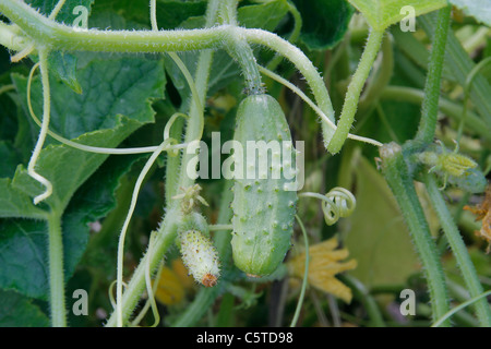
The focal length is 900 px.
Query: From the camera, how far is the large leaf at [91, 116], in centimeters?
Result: 49.2
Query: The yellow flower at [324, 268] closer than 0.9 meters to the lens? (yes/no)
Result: yes
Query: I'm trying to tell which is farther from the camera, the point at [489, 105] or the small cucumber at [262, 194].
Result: point at [489, 105]
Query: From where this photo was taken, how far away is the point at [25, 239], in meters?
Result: 0.501
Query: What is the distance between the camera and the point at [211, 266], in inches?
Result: 15.6
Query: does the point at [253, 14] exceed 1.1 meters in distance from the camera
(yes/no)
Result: no
